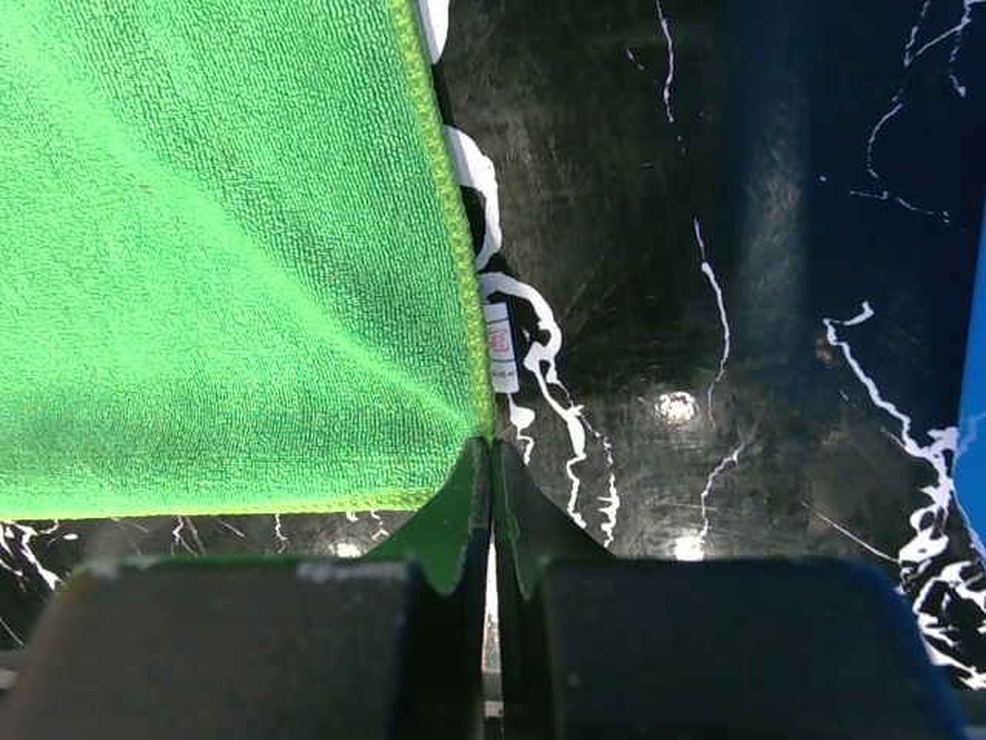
<question>I want to know the distance between the gripper fingertips and the small white label. [centimeters] Just the number.</question>
<answer>3.0</answer>
<question>lateral offset of the green towel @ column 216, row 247 from the gripper fingers? [centimeters] Just the number. Positive means left.</question>
<answer>7.2</answer>
<question>I need the approach-axis distance from the fingertips to the green towel. [centimeters] Just the number.</question>
<answer>4.6</answer>
